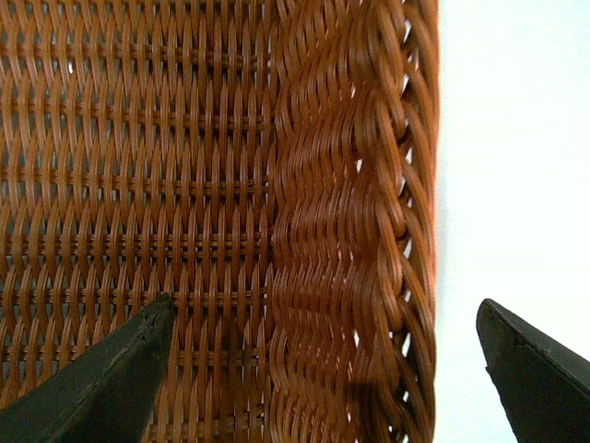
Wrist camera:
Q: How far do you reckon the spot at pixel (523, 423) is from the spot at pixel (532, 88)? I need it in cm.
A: Close to 13.9 centimetres.
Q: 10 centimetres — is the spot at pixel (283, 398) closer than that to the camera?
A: No
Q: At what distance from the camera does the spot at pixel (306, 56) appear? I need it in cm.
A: Approximately 11.7 centimetres.
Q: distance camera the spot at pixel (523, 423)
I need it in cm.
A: About 8.2 centimetres.
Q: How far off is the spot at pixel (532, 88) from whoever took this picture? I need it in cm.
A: 15.8 centimetres from the camera.
